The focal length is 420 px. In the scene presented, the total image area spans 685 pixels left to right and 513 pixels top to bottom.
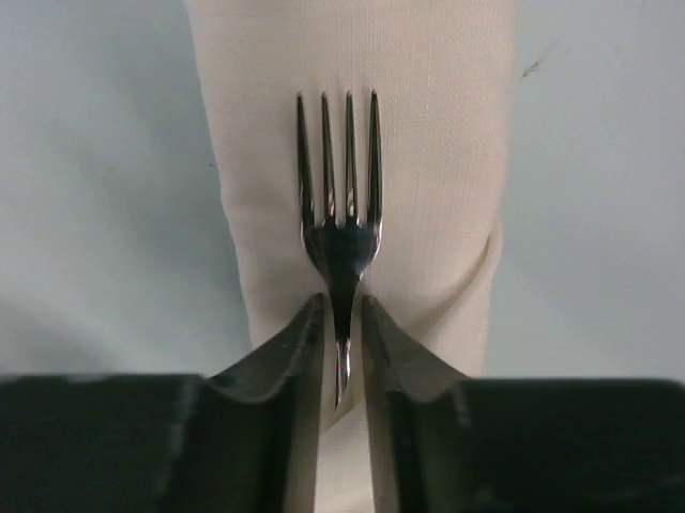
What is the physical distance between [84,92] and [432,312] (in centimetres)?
14.5

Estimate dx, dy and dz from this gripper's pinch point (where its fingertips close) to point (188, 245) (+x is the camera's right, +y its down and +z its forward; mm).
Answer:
(-62, -23, 17)

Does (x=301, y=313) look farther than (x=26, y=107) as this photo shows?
No

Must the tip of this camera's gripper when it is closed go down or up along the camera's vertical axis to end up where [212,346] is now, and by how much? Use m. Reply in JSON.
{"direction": "down", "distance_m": 0.022}

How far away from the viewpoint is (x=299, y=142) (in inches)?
4.72

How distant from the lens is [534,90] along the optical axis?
0.458 ft

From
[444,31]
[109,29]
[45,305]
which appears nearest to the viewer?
[444,31]

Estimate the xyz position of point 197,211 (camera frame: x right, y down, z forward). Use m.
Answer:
(-0.058, -0.019, 0.161)

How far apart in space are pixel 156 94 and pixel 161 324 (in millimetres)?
95

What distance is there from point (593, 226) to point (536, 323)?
4.5cm

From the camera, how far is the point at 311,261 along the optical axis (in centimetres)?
13.5

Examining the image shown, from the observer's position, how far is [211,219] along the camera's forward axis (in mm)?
163

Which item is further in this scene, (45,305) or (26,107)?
(45,305)

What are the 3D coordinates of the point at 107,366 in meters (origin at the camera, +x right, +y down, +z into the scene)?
(-0.111, 0.049, 0.191)

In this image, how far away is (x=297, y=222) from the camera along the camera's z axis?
0.13 meters

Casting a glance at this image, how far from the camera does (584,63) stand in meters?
0.14

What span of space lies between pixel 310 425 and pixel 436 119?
0.289 feet

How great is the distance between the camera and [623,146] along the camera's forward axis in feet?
0.48

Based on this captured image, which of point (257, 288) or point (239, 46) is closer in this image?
point (239, 46)

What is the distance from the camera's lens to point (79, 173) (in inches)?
6.20

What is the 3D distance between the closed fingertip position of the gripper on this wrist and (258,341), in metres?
0.03

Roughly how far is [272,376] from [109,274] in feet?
0.41

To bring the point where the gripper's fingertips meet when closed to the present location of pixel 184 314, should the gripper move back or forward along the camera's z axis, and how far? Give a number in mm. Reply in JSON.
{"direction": "forward", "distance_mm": 30}

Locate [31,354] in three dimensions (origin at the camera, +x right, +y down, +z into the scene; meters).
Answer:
(-0.145, 0.044, 0.191)

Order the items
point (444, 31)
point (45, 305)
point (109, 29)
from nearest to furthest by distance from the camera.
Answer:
point (444, 31) < point (109, 29) < point (45, 305)

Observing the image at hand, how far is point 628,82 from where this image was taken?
5.43 inches

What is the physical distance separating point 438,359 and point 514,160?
0.09 m
